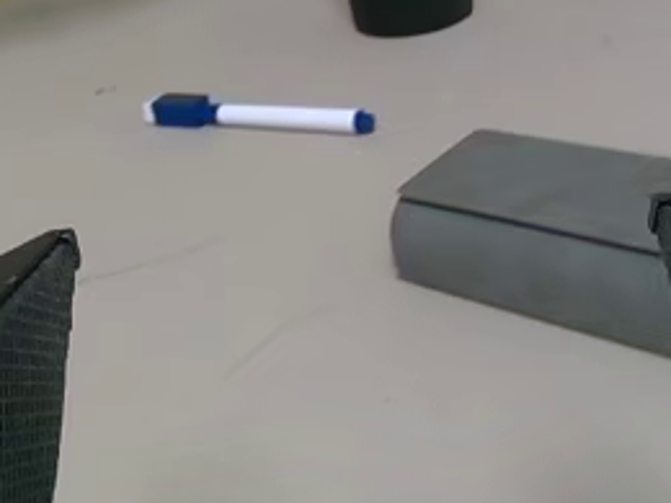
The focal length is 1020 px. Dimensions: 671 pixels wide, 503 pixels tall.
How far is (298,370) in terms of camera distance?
278 millimetres

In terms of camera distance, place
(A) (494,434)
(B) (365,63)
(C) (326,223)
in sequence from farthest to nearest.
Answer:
(B) (365,63)
(C) (326,223)
(A) (494,434)

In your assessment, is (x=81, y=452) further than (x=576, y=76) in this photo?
No

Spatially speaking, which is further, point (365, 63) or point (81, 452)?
point (365, 63)

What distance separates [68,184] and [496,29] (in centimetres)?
20.5

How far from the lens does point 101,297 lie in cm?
32.1

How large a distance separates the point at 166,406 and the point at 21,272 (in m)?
0.166

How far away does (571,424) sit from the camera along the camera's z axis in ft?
0.795

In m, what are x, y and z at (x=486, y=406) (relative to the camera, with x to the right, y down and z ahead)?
(0.037, 0.038, 0.253)

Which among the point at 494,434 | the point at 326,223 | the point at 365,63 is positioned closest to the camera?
the point at 494,434

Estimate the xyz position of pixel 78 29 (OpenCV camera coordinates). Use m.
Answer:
(-0.146, -0.127, 0.567)

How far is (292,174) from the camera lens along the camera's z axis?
0.374 meters

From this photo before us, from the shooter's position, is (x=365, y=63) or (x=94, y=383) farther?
(x=365, y=63)

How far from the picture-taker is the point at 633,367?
0.251 m

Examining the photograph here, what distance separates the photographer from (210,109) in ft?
1.360

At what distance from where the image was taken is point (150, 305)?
31.3cm

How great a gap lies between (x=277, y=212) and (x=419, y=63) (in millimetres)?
126

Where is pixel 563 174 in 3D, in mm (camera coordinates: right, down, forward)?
(61, -21, 273)

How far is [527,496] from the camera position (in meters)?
0.227

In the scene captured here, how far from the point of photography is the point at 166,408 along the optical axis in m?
0.271

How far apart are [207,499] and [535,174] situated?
12.1cm

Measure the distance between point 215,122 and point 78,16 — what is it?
0.217 metres

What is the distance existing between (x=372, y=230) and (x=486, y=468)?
0.113 meters
